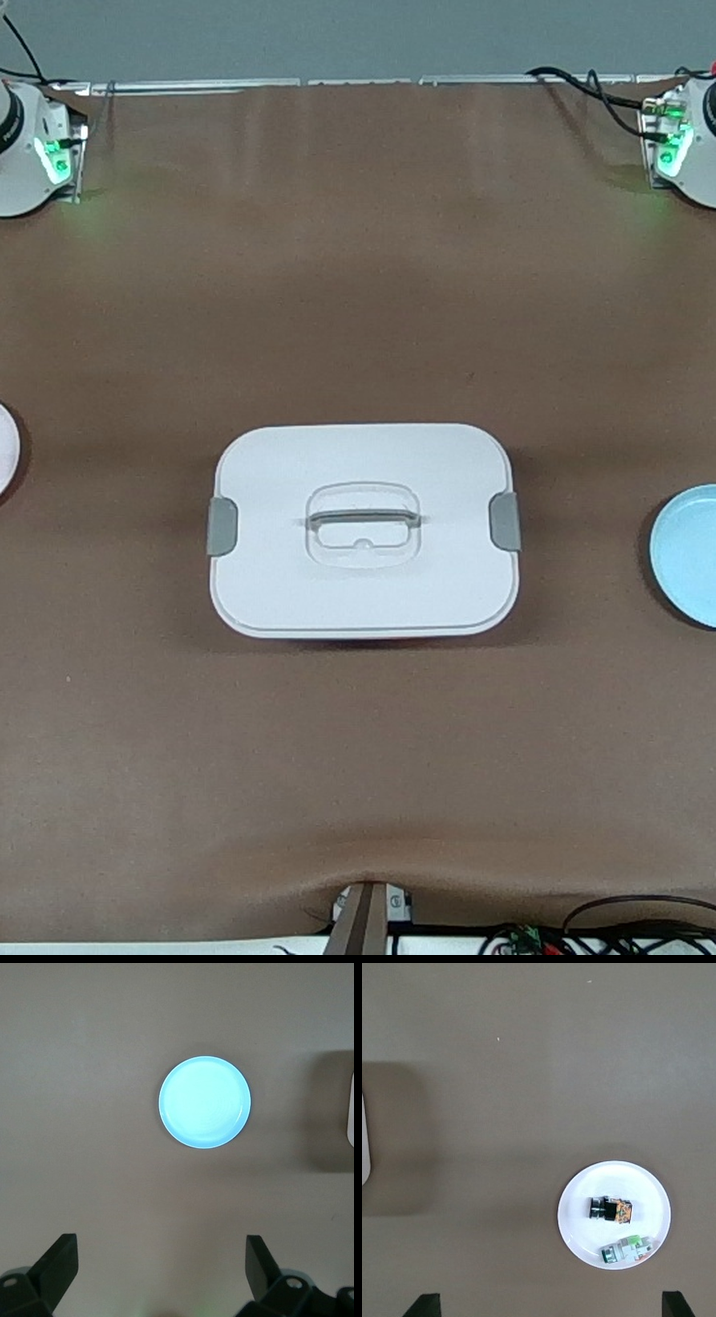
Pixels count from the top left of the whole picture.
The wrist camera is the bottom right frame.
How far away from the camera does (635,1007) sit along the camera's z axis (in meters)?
0.578

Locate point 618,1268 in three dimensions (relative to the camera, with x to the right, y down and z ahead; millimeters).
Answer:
(133, 216, 603)

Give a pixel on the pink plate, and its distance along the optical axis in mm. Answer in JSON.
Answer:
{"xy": [583, 1228], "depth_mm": 618}

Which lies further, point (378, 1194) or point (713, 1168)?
point (378, 1194)

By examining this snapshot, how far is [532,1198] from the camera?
62.9 cm

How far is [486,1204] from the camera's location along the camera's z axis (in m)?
0.640

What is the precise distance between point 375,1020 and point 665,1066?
1.535ft

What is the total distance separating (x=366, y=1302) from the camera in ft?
2.251

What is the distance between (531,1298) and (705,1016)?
0.548 m

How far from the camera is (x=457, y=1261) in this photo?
65.7 centimetres

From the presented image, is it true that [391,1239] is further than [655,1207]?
Yes

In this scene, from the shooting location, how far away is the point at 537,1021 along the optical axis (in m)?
0.600

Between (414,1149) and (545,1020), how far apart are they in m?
0.301

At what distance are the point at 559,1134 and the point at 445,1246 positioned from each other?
27.8cm

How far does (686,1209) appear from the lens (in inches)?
23.51

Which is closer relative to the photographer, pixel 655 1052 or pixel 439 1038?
pixel 655 1052

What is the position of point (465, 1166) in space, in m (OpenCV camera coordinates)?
(-0.121, 0.045, 0.639)

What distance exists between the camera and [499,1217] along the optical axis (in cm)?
64.0
